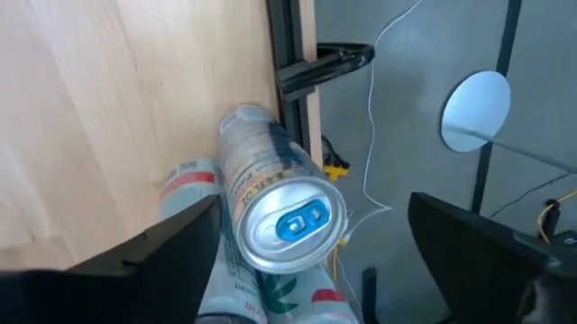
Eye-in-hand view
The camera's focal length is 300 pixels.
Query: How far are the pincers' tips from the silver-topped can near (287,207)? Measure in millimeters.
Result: 25
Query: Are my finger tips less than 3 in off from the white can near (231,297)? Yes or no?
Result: Yes.
